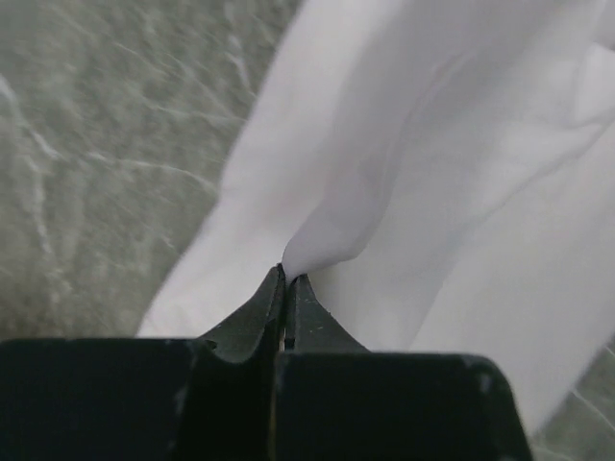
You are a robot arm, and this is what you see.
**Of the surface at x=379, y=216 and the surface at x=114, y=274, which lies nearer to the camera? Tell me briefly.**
The nearer one is the surface at x=379, y=216.

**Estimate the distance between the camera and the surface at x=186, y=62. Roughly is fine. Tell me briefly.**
Around 202 millimeters.

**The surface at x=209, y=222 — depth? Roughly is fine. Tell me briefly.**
Looks like 224 millimeters.

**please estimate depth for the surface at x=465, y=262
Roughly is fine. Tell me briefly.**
It's roughly 203 millimeters from the lens.

